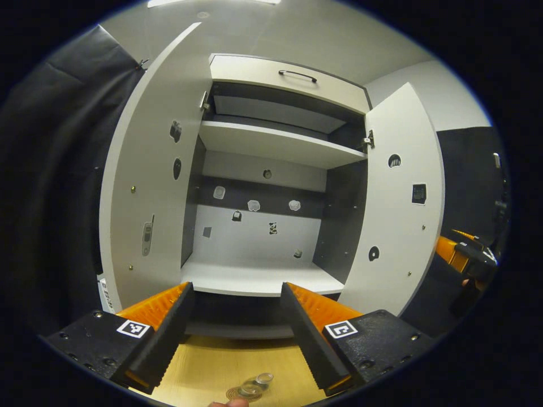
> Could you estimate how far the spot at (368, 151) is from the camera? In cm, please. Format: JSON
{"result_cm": 45.0}
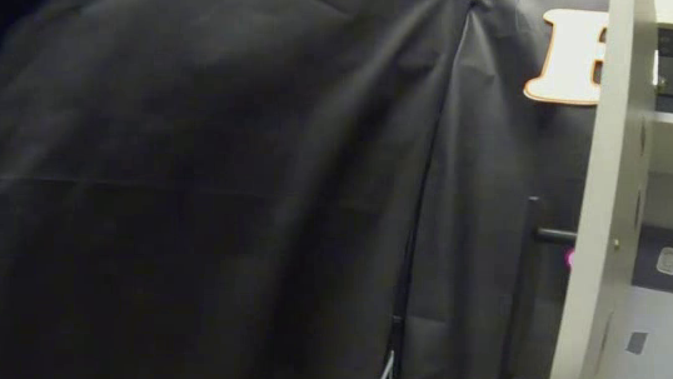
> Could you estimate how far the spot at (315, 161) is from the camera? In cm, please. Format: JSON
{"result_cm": 61.8}
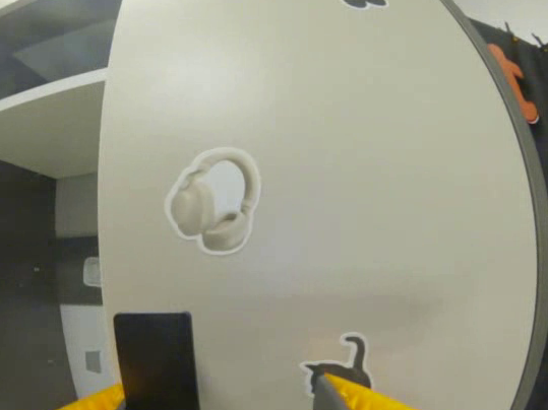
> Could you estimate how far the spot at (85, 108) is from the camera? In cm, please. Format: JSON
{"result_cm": 24.5}
